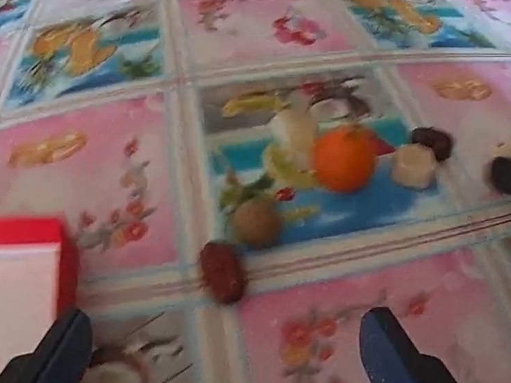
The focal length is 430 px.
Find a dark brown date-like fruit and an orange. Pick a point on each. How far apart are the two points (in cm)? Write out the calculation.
Dark brown date-like fruit: pixel (222, 268), depth: about 17.8 cm
Orange: pixel (345, 156), depth: about 19.6 cm
Difference in the image plane: about 7.7 cm
Depth difference = 19.6 - 17.8 = 1.8 cm
Distance = sqrt(difference in the image plane^2 + depth difference^2) = sqrt(7.7^2 + 1.8^2) = 7.9 cm
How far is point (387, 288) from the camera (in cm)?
18.1
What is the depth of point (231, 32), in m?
0.315
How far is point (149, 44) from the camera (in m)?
0.314
